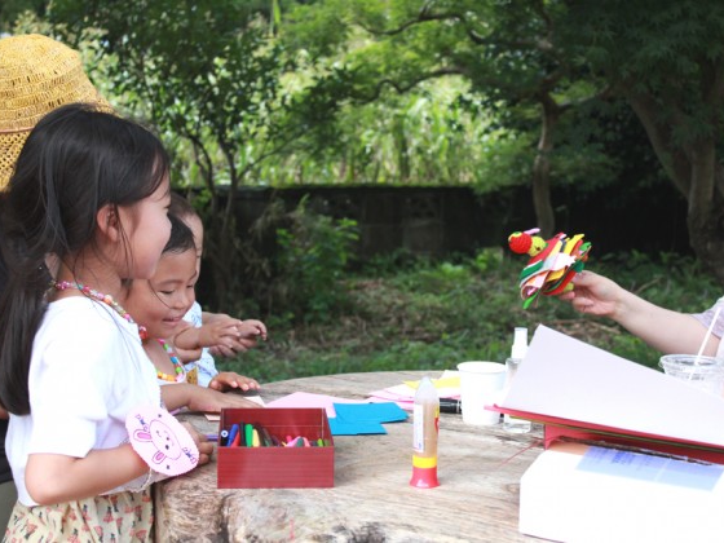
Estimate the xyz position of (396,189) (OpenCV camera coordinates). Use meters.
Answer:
(0.30, -0.71, 8.29)

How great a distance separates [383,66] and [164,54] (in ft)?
5.59

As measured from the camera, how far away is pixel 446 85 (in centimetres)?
1014

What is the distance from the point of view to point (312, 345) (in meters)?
6.08

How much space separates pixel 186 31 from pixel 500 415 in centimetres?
426

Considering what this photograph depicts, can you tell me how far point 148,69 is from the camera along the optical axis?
5982 millimetres

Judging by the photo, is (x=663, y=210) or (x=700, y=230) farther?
(x=663, y=210)

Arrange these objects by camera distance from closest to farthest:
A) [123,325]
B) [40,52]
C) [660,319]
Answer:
[123,325], [40,52], [660,319]

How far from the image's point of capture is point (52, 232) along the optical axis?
5.49ft

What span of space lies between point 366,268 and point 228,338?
5.48 metres

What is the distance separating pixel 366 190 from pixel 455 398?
5.89 meters

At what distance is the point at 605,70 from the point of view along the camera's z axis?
17.2 ft

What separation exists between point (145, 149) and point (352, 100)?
5.10 metres

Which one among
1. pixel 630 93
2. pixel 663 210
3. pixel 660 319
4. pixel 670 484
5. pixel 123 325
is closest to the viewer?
pixel 670 484

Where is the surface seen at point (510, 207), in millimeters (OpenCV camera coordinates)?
(1356, -586, 8784)

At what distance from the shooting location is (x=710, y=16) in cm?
464

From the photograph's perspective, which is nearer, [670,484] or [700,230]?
[670,484]

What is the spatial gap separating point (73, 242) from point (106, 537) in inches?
21.4

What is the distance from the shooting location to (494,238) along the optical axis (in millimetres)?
8769

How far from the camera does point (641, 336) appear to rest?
2.55 m

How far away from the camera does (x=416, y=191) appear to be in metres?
8.41

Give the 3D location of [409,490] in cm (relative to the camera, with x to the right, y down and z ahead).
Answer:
(8, 39, 170)

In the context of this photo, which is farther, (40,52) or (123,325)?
(40,52)
